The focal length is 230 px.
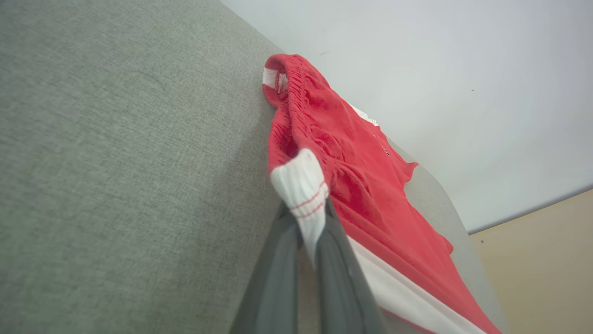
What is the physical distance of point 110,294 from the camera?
87 mm

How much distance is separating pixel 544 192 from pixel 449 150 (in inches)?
24.45

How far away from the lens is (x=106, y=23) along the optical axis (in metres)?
0.150

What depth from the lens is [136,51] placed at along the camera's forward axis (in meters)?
0.153

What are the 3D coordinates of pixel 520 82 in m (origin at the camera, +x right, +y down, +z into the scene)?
(0.596, -0.205, 0.581)

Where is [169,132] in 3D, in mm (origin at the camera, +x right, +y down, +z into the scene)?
(-77, -17, 137)

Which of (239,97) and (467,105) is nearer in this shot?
(239,97)

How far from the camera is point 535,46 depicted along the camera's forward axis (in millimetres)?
512

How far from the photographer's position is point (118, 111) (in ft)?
0.407

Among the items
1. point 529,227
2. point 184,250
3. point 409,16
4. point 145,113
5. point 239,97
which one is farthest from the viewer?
point 529,227

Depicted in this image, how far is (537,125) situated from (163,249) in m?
1.009

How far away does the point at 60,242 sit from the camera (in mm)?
85

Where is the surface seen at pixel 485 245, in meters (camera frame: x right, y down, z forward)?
(1.010, 0.459, 1.182)

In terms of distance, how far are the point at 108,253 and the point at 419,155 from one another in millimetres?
842

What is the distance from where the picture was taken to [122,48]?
14.7 centimetres

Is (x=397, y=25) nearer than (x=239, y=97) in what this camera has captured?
No

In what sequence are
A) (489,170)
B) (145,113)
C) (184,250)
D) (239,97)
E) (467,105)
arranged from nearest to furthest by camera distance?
(184,250)
(145,113)
(239,97)
(467,105)
(489,170)

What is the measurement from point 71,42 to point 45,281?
13.1cm

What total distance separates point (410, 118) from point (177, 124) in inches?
26.41

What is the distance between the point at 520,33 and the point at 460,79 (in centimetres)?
14.8

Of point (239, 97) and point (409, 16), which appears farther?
point (409, 16)

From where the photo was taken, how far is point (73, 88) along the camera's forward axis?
11.5 centimetres

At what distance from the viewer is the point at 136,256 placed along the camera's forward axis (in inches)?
3.85
